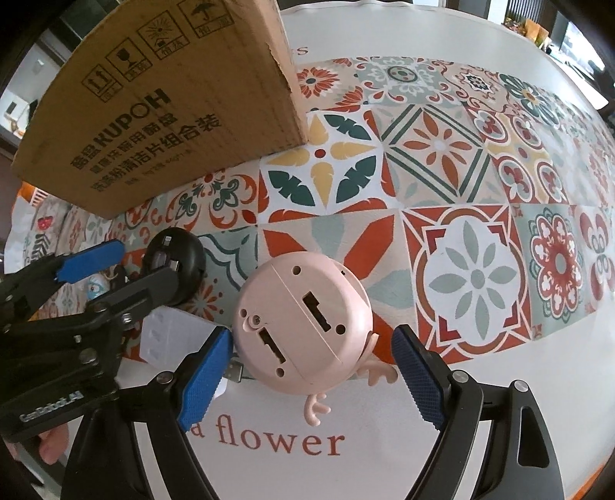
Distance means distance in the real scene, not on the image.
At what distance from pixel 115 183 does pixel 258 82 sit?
5.72 inches

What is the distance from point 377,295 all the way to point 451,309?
4.7 centimetres

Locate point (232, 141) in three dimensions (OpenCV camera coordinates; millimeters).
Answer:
(-53, -83, 138)

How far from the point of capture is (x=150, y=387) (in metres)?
0.061

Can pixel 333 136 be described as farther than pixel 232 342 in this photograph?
Yes

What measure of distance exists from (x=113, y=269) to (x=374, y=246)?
0.777 ft

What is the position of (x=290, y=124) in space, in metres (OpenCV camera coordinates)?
(-0.013, -0.090, 0.133)

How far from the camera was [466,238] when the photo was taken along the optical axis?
12.7cm

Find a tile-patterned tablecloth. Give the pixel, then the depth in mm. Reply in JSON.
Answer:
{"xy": [477, 277], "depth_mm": 121}

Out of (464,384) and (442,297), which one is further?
(442,297)

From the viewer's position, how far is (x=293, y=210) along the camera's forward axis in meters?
0.152

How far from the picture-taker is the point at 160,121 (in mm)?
101

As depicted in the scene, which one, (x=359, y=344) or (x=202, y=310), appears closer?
(x=359, y=344)

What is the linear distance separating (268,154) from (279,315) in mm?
124

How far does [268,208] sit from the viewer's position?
0.156 metres

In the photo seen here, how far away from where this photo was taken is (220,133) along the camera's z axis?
5.02 inches

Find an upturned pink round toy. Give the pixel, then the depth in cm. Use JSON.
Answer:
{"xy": [302, 319], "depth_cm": 10.1}

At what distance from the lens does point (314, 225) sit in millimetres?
147

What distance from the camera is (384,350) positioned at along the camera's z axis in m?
0.124
